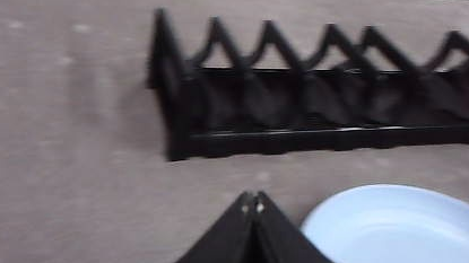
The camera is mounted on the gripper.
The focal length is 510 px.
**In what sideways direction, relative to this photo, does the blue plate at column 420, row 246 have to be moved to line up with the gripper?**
left

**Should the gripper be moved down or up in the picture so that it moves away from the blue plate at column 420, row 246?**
up

